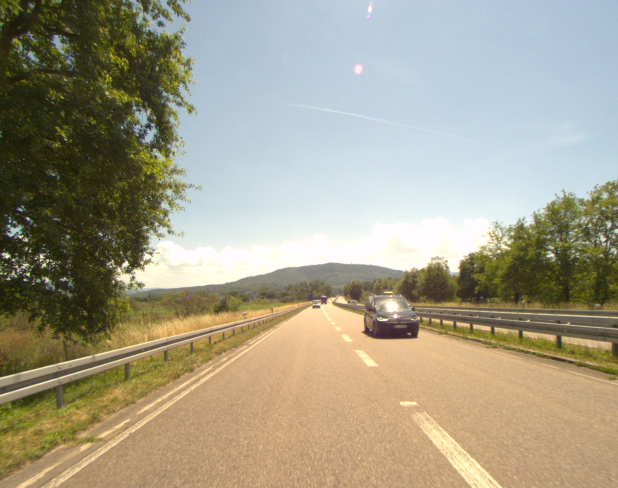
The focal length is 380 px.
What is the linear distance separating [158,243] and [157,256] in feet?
3.59

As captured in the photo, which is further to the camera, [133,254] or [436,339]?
[436,339]

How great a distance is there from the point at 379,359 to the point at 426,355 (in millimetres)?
1661

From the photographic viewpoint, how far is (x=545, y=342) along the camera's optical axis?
448 inches

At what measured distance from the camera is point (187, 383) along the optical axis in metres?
7.92

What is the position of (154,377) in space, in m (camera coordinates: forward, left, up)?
(8.01, 3.36, -2.90)

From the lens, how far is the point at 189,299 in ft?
166

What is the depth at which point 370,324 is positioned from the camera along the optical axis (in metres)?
17.9

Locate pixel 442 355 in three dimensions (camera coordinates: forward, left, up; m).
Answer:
(10.91, -3.93, -3.29)

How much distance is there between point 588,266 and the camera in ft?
110

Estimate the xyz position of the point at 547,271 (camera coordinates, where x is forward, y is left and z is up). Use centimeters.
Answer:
(4551, -2833, -344)

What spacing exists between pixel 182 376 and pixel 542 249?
135 feet

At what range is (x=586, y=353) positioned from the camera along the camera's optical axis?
9865 millimetres

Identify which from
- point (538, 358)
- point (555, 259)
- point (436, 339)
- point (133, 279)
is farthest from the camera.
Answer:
point (555, 259)

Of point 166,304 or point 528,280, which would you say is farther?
point 166,304

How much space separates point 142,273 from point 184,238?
297cm

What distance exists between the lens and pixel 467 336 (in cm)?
1474

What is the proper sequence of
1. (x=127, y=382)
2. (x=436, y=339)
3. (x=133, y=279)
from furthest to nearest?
1. (x=436, y=339)
2. (x=133, y=279)
3. (x=127, y=382)

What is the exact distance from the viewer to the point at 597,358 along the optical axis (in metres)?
9.17

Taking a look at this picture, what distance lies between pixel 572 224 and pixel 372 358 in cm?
4261

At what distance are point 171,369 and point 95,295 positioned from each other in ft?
11.5

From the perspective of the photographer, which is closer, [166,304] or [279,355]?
[279,355]

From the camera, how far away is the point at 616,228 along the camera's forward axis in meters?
34.4
